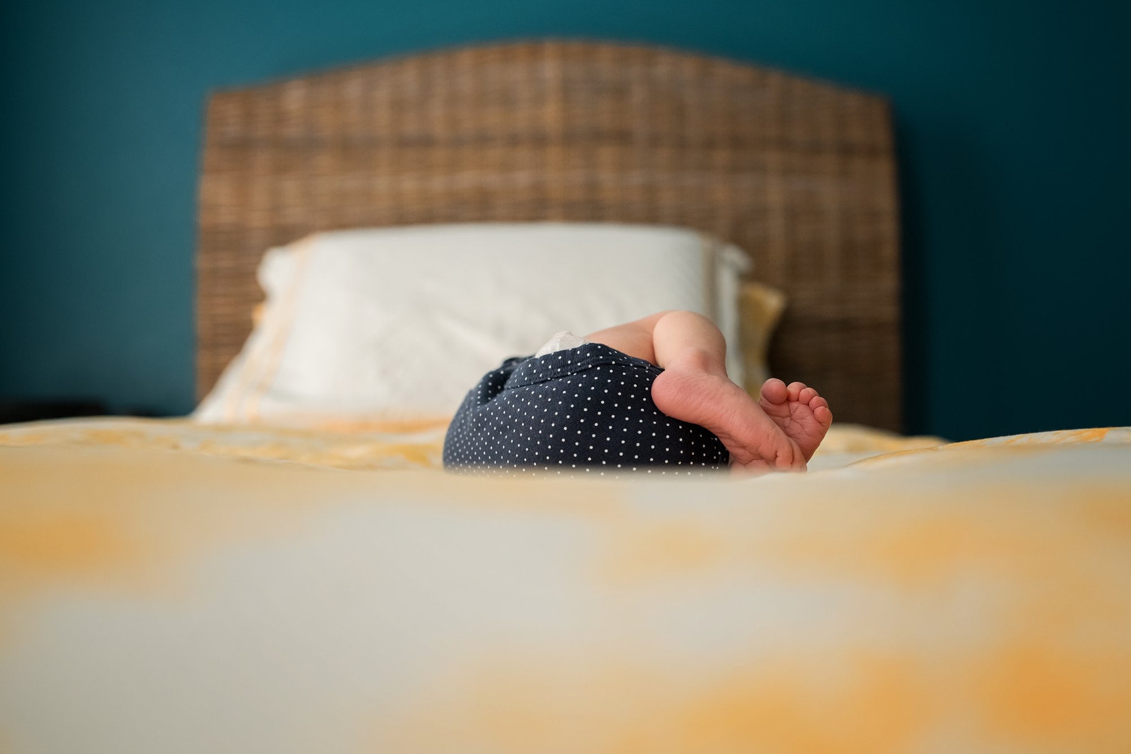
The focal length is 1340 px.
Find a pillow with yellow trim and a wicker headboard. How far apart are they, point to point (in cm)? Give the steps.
Pillow with yellow trim: pixel (452, 314), depth ≈ 160.0 cm
Wicker headboard: pixel (575, 172), depth ≈ 197.9 cm
Difference in the image plane ≈ 27.2 cm
Depth difference = 197.9 - 160.0 = 37.9 cm
Total distance = √(difference in the image plane² + depth difference²) = √(27.2² + 37.9²) = 46.7 cm
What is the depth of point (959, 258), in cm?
214.8
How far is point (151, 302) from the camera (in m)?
2.089
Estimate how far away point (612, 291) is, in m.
1.612
